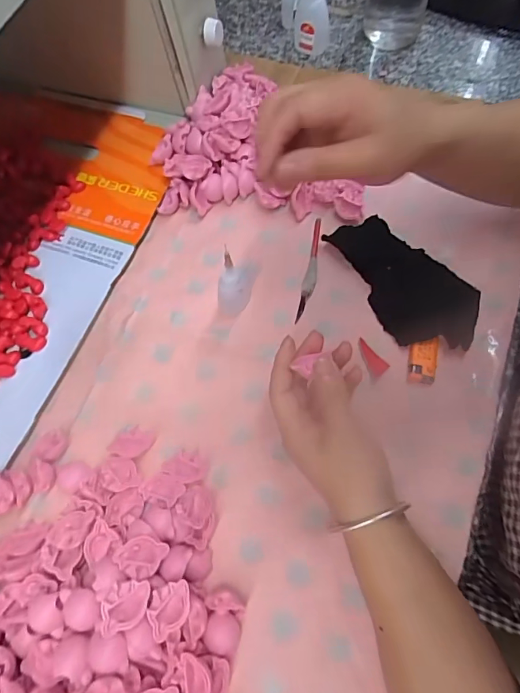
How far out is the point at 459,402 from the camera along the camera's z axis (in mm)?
368

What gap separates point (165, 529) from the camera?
33.7 cm

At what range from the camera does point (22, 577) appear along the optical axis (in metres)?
0.333

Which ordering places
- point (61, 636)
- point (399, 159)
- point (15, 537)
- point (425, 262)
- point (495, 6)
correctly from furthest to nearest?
point (495, 6)
point (425, 262)
point (15, 537)
point (61, 636)
point (399, 159)

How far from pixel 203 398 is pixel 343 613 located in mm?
204

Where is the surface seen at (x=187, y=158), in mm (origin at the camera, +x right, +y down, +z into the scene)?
(-77, -200, 459)

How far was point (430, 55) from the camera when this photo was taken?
53.3 centimetres

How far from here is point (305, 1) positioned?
51.3 cm

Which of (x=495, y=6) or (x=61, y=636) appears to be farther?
(x=495, y=6)

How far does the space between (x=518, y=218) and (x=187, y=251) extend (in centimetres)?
33.8

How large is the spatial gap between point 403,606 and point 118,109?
579 millimetres

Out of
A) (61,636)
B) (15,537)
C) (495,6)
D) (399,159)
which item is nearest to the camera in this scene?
(399,159)

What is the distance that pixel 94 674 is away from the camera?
283mm

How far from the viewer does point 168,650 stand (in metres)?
0.298

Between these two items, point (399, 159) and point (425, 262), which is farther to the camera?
point (425, 262)

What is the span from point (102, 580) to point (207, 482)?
0.332 feet

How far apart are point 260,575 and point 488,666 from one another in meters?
0.158

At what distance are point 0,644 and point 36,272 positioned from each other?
0.325 metres

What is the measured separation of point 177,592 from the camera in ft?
0.986

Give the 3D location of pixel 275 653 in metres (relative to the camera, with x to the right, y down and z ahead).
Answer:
(0.012, 0.226, 0.318)

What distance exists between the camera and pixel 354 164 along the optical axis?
26.6 cm

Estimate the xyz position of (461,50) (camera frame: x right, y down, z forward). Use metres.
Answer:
(0.246, -0.362, 0.528)

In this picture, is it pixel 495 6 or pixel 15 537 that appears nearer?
pixel 15 537
